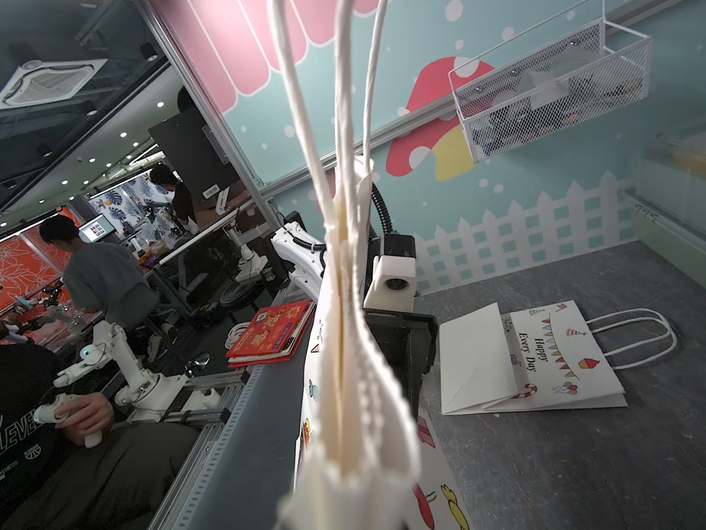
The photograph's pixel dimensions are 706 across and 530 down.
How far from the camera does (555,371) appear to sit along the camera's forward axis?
531 mm

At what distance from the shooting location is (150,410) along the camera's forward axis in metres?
0.909

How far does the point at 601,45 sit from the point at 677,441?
57.1 cm

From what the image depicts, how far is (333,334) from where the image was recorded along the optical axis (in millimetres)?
101

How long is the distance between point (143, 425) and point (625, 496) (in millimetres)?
1084

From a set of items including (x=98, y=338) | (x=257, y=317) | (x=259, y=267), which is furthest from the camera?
(x=259, y=267)

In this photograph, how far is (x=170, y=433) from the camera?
0.824 meters

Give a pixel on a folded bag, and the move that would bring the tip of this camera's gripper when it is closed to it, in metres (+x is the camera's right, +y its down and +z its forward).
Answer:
(533, 367), offset (0.326, 0.123, 0.457)

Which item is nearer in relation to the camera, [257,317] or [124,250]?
[257,317]

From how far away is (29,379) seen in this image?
789 mm

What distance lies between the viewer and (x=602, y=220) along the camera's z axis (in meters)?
0.712

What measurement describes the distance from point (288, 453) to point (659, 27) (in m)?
1.018

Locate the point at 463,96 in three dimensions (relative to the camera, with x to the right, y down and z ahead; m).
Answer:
(0.224, -0.321, 0.605)

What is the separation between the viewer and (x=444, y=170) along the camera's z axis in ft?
2.345

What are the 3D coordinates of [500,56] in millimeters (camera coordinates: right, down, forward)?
(284, -378, 577)

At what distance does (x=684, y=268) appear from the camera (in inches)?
22.04

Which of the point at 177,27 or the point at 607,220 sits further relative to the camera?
the point at 607,220

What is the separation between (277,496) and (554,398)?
0.525m
